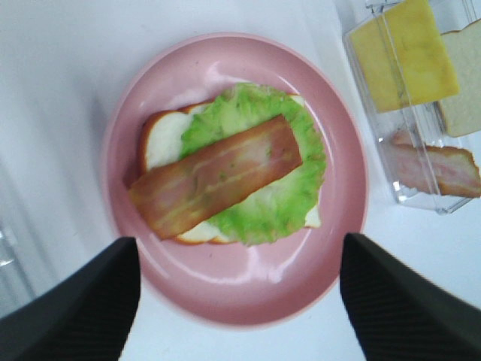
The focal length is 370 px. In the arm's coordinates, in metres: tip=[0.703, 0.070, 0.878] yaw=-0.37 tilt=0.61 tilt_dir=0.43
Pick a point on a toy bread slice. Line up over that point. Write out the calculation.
Toy bread slice: pixel (161, 138)
Spot straight below the gripper: (146, 223)
Error right in the picture ≈ 0.008 m
Error up in the picture ≈ 0.054 m
Picture right, in the arm's axes = (cos(yaw), sin(yaw)) = (cos(-0.37), sin(-0.37)) = (0.932, -0.362)
Picture up, in the arm's axes = (-sin(yaw), cos(yaw)) = (0.362, 0.932)
Move = error right · picture right + error up · picture up = 0.008 · (0.932, -0.362) + 0.054 · (0.362, 0.932) = (0.027, 0.047) m
New position = tip + move = (0.703, 0.070) + (0.027, 0.047) = (0.730, 0.117) m
Length of the move = √(0.027² + 0.047²) = 0.054 m
Lined up already (within 0.02 m)? 0.054 ≥ 0.02, so no
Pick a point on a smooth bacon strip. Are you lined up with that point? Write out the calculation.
Smooth bacon strip: pixel (219, 175)
Spot straight below the gripper: (146, 223)
Error right in the picture ≈ 0.043 m
Error up in the picture ≈ 0.031 m
Picture right, in the arm's axes = (cos(yaw), sin(yaw)) = (cos(-0.37), sin(-0.37)) = (0.932, -0.362)
Picture up, in the arm's axes = (-sin(yaw), cos(yaw)) = (0.362, 0.932)
Move = error right · picture right + error up · picture up = 0.043 · (0.932, -0.362) + 0.031 · (0.362, 0.932) = (0.051, 0.013) m
New position = tip + move = (0.703, 0.070) + (0.051, 0.013) = (0.754, 0.083) m
Length of the move = √(0.051² + 0.013²) = 0.053 m
Lined up (within 0.02 m)? 0.053 ≥ 0.02, so no
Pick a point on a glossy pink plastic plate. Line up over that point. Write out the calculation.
Glossy pink plastic plate: pixel (248, 289)
Spot straight below the gripper: (146, 223)
Error right in the picture ≈ 0.082 m
Error up in the picture ≈ -0.053 m
Picture right, in the arm's axes = (cos(yaw), sin(yaw)) = (cos(-0.37), sin(-0.37)) = (0.932, -0.362)
Picture up, in the arm's axes = (-sin(yaw), cos(yaw)) = (0.362, 0.932)
Move = error right · picture right + error up · picture up = 0.082 · (0.932, -0.362) + (-0.053) · (0.362, 0.932) = (0.057, -0.079) m
New position = tip + move = (0.703, 0.070) + (0.057, -0.079) = (0.760, -0.009) m
Length of the move = √(0.057² + (-0.079)²) = 0.097 m
Lined up already (within 0.02 m)? 0.097 ≥ 0.02, so no
